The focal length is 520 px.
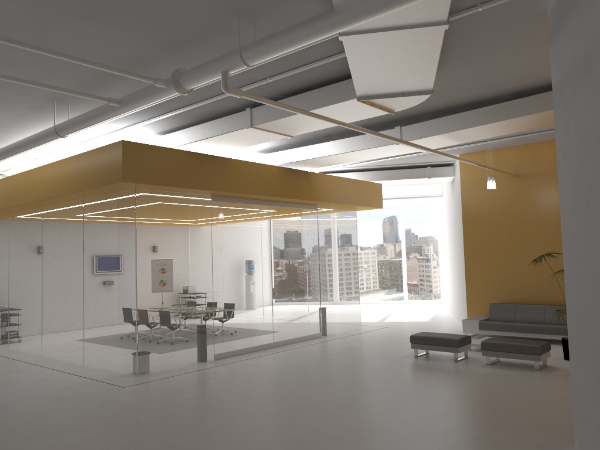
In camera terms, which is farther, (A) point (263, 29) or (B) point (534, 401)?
(B) point (534, 401)

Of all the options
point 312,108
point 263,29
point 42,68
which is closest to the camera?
point 263,29

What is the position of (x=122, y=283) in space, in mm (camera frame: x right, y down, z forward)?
(-3200, 1060, 9349)

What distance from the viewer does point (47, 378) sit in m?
9.06

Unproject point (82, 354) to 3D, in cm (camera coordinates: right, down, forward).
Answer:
(-426, 255, 1021)

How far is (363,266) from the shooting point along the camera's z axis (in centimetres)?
2168

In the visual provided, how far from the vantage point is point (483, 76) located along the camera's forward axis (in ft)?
24.7

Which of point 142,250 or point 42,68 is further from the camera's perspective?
point 142,250

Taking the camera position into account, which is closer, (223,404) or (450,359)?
(223,404)

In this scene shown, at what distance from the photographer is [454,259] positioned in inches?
606

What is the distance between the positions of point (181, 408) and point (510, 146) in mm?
9671

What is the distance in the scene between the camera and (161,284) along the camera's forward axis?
9462 mm

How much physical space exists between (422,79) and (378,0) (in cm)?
234

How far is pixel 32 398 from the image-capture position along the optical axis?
7.72 meters

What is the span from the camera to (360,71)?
6.07 meters

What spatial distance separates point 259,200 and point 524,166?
6.33m

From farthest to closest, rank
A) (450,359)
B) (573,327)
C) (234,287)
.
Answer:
1. (234,287)
2. (450,359)
3. (573,327)

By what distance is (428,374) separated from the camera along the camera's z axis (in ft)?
28.0

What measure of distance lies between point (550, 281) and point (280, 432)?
849 cm

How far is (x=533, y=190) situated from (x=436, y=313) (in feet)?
21.4

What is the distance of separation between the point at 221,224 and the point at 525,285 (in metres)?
7.22

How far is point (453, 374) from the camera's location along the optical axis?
843 centimetres

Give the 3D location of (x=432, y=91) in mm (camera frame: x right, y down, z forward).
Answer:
(1748, -1764, 6874)
